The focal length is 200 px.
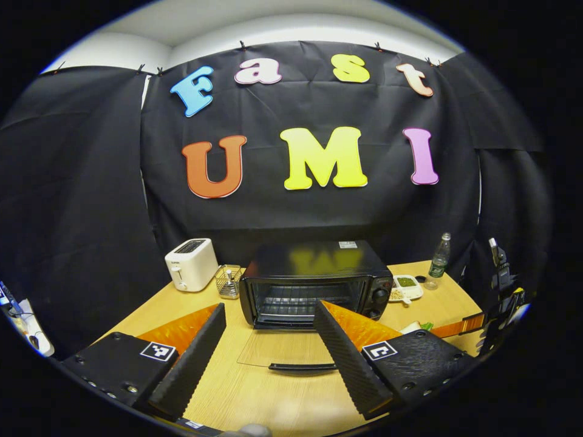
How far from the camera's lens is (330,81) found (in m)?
0.659

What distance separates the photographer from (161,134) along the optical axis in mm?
694

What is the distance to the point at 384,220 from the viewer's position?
73.9cm

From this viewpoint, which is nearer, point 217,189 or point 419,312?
point 419,312

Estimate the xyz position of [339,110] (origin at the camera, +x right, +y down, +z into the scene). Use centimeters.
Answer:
(22.1, -52.9, 69.8)

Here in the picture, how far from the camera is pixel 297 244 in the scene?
536mm

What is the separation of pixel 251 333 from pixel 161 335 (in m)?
0.414

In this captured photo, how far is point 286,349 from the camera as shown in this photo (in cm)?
34.7

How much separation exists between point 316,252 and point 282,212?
1.085 ft

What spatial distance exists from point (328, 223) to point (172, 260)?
58.4 cm

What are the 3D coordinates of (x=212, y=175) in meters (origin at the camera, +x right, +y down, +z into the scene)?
(-0.331, -0.212, 0.751)

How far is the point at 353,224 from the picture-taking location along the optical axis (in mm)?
745

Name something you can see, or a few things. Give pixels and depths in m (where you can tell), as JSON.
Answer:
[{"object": "bench", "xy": [250, 395]}, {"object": "oven", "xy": [316, 283], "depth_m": 0.355}]

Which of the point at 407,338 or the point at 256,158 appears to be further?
the point at 256,158

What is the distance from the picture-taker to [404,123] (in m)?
0.672

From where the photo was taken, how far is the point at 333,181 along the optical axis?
2.468 feet

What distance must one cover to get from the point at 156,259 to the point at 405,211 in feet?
3.917
